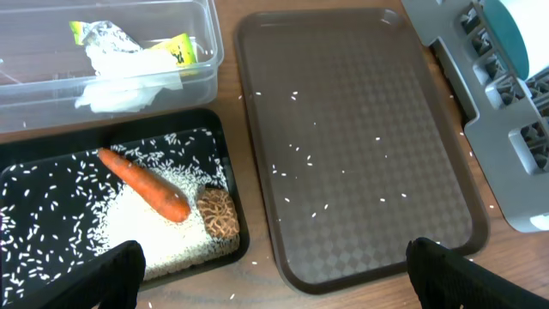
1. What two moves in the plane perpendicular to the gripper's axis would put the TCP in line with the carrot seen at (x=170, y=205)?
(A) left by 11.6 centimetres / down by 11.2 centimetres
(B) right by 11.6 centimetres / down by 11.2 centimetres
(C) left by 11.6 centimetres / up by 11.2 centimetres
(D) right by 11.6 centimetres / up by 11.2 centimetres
A
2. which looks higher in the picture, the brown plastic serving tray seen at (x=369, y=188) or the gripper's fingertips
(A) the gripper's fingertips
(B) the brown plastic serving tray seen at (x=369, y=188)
B
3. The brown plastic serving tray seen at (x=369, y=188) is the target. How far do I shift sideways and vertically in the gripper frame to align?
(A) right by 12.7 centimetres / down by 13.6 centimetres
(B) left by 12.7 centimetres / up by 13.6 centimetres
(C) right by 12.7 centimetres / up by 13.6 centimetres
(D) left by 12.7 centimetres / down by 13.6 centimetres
A
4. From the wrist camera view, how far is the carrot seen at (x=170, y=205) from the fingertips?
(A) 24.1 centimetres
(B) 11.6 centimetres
A
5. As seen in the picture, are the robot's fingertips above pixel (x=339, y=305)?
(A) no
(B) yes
B
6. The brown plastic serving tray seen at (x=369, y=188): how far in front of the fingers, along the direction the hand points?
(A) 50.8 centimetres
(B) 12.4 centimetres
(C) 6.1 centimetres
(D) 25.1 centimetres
D
